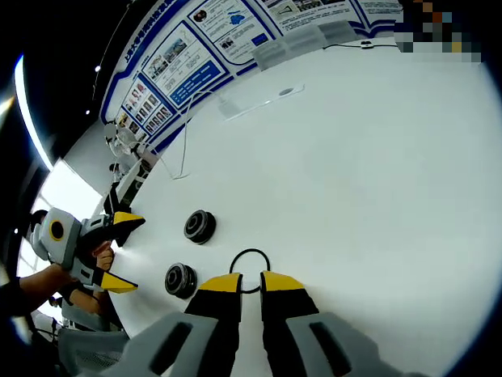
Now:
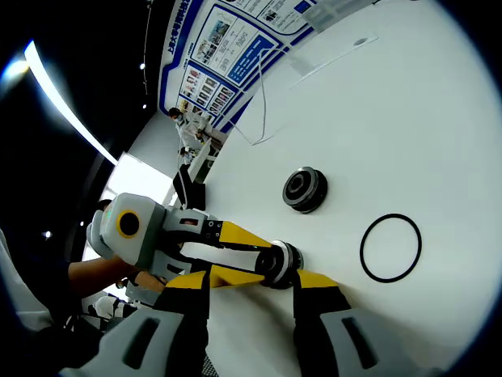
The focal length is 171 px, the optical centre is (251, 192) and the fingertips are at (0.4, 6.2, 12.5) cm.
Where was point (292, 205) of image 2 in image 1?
[188, 238]
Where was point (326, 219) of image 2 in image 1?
[211, 249]
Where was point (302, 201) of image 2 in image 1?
[195, 236]
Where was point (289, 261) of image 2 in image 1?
[185, 278]
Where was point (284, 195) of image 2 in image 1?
[185, 230]
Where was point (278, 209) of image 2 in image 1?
[180, 239]
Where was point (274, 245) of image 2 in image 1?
[175, 266]
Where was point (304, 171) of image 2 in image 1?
[199, 213]
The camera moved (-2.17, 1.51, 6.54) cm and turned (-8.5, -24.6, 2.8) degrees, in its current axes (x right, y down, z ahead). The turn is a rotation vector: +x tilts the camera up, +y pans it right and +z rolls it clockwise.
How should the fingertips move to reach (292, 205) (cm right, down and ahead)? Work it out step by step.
Match in image 1: (188, 238)
Lens distortion: too large to triangulate
Depth ≈ 15.0 cm
Right of the camera = (x - centre x) * depth / focal length = (292 - 251) * 15.0 / 171 = 3.6 cm
Down from the camera = (y - centre y) * depth / focal length = (205 - 192) * 15.0 / 171 = 1.1 cm
Offset = (right, down, depth) - fingertips = (3.6, 1.1, 15.0) - (0.4, 6.2, 12.5) = (3.2, -5.1, 2.5) cm
Between the fingers? no
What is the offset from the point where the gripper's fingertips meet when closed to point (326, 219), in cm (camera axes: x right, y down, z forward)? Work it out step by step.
Match in image 1: (211, 249)
Lens distortion: too large to triangulate
Depth ≈ 13.1 cm
Right of the camera ≈ 6.2 cm
Down from the camera ≈ 2.3 cm
Offset = (right, down, depth) - fingertips = (6.2, 2.3, 13.1) - (0.4, 6.2, 12.5) = (5.8, -3.9, 0.6) cm
Between the fingers? no
